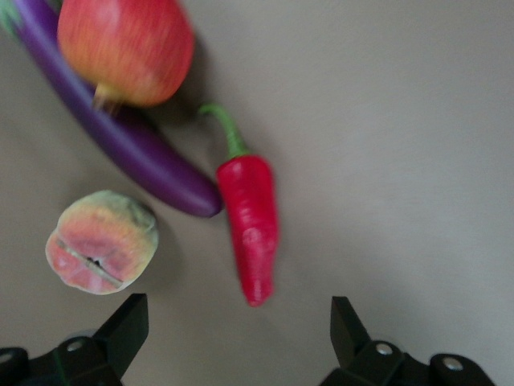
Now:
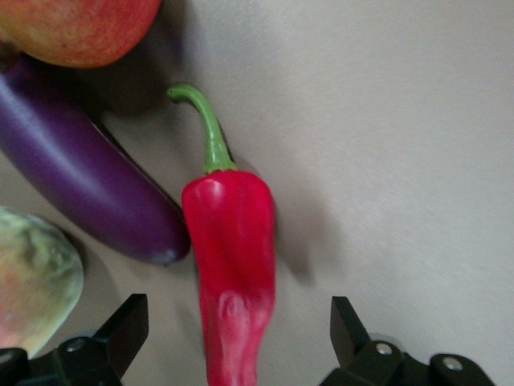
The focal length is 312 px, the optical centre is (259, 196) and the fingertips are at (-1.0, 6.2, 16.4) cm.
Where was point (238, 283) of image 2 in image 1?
[254, 224]
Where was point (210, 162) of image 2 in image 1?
[231, 151]
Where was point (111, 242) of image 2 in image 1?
[176, 206]
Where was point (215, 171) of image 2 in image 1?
[235, 157]
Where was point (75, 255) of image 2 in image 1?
[153, 219]
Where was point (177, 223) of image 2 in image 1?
[213, 191]
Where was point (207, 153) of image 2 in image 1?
[229, 146]
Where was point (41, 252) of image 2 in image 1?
[139, 217]
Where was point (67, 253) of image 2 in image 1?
[149, 218]
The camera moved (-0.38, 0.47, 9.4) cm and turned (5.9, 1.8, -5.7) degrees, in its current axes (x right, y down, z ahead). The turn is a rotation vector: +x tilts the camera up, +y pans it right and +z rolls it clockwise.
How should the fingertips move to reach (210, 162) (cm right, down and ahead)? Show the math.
Same point in image 1: (231, 151)
Lens distortion: small, but the parallax is too slight for a reliable depth
Depth by eye ~ 15.0 cm
Right of the camera = (x - centre x) * depth / focal length = (210 - 259) * 15.0 / 312 = -2.4 cm
Down from the camera = (y - centre y) * depth / focal length = (162 - 196) * 15.0 / 312 = -1.6 cm
From the fingertips = (right, down, depth) - fingertips = (-2.4, -1.6, 15.0) - (-1.0, 6.2, 16.4) = (-1.4, -7.8, -1.4) cm
Would the fingertips close on that exact spot? no
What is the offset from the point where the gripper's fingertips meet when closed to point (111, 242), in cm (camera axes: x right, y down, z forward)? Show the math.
Same point in image 1: (176, 206)
Lens distortion: small
Corrected for the turn = (176, 206) rotated by (-5.9, -1.8, 5.7) degrees = (163, 230)
Disparity in x = 163 - 111 = 52 px
Pixels from centre = 163 - 259 = -96 px
Depth = (focal length * move right - pixels from centre * move ahead) / disparity = (312 * (-0.38) - (-96) * 9.4) / 52 = (-118.56 - (-902.4)) / 52 = 783.84 / 52 = 15.1 cm
Right of the camera = (x - centre x) * depth / focal length = (111 - 259) * 15.1 / 312 = -7.2 cm
Down from the camera = (y - centre y) * depth / focal length = (242 - 196) * 15.1 / 312 = 2.2 cm
From the fingertips = (right, down, depth) - fingertips = (-7.2, 2.2, 15.1) - (-1.0, 6.2, 16.4) = (-6.2, -4.0, -1.3) cm
Would the fingertips close on that exact spot? no
